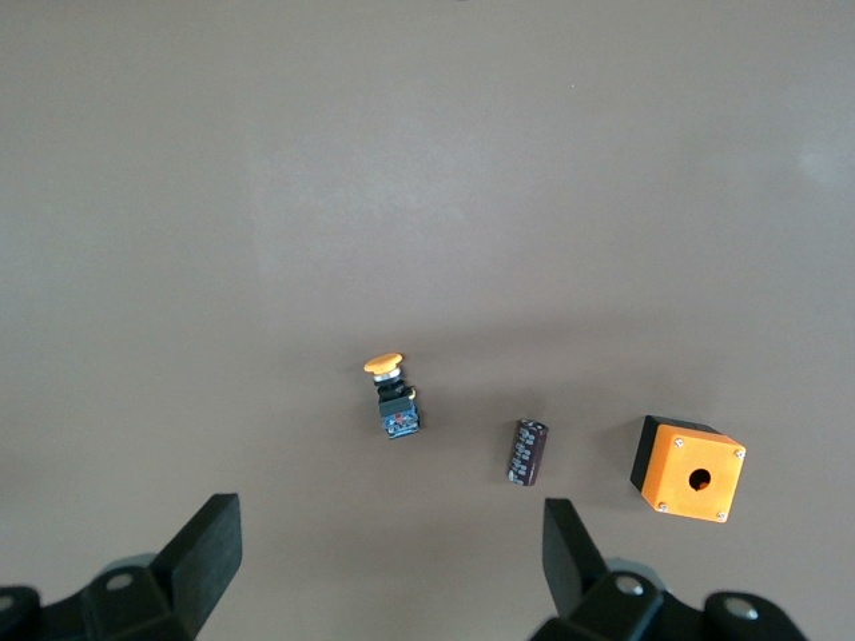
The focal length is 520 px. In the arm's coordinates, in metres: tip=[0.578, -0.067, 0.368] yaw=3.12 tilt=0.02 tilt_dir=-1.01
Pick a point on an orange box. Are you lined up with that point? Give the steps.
Orange box: at (687, 468)
Where the gripper would land: (421, 345)
Error right in the picture ≈ 0.249 m
Error up in the picture ≈ -0.110 m
Picture right, in the arm's axes = (cos(yaw), sin(yaw)) = (cos(3.12), sin(3.12)) = (-1.000, 0.022)
Picture up, in the arm's axes = (-sin(yaw), cos(yaw)) = (-0.022, -1.000)
Move = error right × picture right + error up × picture up = 0.249 × (-1.000, 0.022) + (-0.110) × (-0.022, -1.000) = (-0.247, 0.115) m
Goal = tip + move = (0.578, -0.067) + (-0.247, 0.115) = (0.331, 0.048) m
Length of the move = √((-0.247)² + 0.115²) = 0.272 m
Lined up (within 0.02 m)? 0.272 ≥ 0.02, so no
